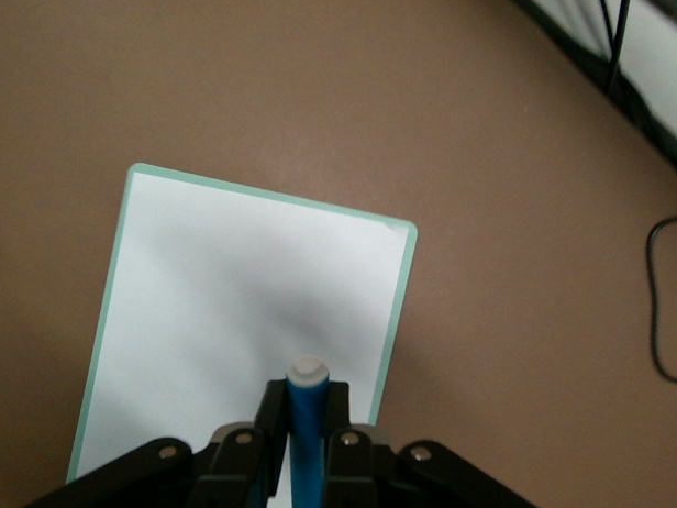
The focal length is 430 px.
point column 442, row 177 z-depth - 12.9 inches.
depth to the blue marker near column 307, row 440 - 6.0 inches.
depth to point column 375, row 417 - 13.0 inches.
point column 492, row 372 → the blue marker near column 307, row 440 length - 8.9 inches.
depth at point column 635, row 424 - 13.3 inches.
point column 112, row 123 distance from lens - 12.5 inches.
